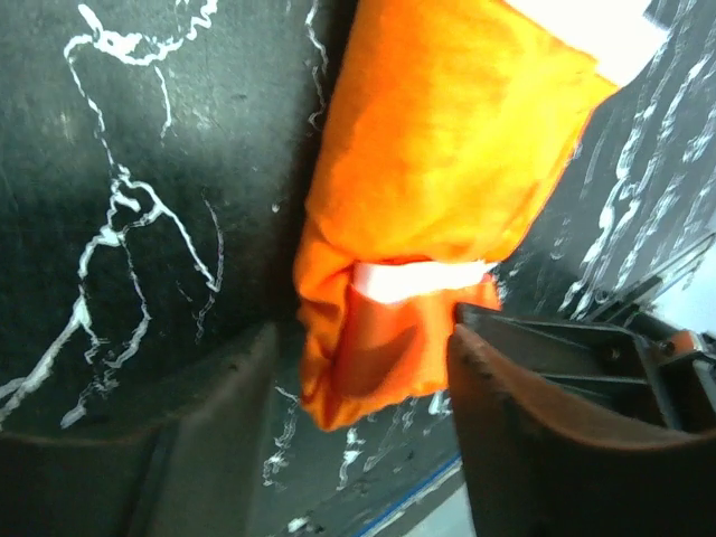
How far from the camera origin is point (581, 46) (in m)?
0.124

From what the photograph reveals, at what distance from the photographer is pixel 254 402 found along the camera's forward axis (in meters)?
0.121

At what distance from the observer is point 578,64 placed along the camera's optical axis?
12.7 cm

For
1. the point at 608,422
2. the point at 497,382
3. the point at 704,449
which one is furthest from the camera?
the point at 497,382

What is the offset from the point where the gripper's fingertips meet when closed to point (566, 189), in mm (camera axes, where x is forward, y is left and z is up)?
(102, -109, 60)

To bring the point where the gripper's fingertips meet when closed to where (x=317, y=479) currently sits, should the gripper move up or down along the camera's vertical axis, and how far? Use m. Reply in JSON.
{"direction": "down", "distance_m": 0.078}

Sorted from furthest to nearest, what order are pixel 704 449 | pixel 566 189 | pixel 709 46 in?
1. pixel 709 46
2. pixel 566 189
3. pixel 704 449

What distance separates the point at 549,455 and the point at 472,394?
0.151ft

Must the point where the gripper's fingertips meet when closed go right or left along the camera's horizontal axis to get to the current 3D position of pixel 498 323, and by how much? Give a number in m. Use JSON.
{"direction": "right", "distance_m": 0.052}

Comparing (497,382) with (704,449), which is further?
(497,382)

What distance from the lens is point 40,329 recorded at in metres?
0.103

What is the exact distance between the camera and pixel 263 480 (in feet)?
0.624

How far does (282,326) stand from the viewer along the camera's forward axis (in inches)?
6.07

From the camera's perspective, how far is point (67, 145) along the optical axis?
0.090 meters

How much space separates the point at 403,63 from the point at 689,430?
6.84 inches

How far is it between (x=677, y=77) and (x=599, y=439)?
0.306 meters

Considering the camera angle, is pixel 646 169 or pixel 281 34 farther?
pixel 646 169

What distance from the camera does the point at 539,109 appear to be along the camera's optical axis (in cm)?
12.8

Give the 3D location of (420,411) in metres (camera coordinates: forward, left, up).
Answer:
(0.263, -0.034, -0.078)

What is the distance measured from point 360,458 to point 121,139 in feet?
0.639

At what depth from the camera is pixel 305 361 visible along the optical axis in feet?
0.478

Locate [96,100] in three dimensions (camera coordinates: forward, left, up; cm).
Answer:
(9.0, 4.8, 3.1)

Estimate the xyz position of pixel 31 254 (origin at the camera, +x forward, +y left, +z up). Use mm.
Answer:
(95, 64, 3)

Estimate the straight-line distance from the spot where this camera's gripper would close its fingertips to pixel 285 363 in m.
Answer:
0.032

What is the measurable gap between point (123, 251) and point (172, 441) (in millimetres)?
53

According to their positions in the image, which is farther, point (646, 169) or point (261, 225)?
point (646, 169)

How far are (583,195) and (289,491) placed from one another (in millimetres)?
219
